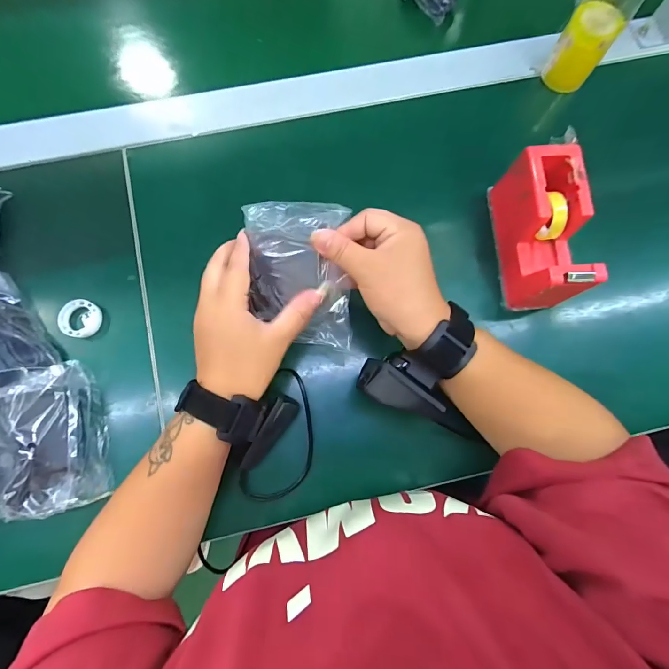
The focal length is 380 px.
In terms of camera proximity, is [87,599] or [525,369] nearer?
[87,599]

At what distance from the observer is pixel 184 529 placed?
0.946ft

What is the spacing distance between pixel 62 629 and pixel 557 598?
285mm

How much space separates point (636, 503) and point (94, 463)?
406 millimetres

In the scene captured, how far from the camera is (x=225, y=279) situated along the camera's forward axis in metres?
0.281

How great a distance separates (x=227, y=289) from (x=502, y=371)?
229mm

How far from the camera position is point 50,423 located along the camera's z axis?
0.309 metres

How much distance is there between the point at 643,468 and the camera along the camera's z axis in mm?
244

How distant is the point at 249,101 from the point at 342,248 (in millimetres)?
262

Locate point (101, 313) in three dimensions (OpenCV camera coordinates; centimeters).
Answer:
(-22.6, -2.0, 36.4)

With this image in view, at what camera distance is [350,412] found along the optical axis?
35.9 cm

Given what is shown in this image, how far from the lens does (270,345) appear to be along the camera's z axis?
0.284m

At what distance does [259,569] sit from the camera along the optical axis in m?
0.254

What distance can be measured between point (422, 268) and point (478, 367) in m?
0.107

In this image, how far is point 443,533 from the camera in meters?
0.241

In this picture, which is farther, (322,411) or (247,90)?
(247,90)

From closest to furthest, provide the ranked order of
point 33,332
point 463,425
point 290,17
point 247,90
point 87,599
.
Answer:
point 87,599
point 463,425
point 33,332
point 247,90
point 290,17

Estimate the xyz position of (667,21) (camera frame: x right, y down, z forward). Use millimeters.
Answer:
(388, -365, 439)

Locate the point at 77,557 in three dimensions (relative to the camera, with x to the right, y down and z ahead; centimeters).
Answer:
(-18.3, 15.9, 26.8)

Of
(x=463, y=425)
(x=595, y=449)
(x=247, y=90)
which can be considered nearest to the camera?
(x=595, y=449)

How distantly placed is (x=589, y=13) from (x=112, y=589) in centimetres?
65.3

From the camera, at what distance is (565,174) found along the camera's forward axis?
326mm

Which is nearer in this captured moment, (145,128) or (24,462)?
(24,462)
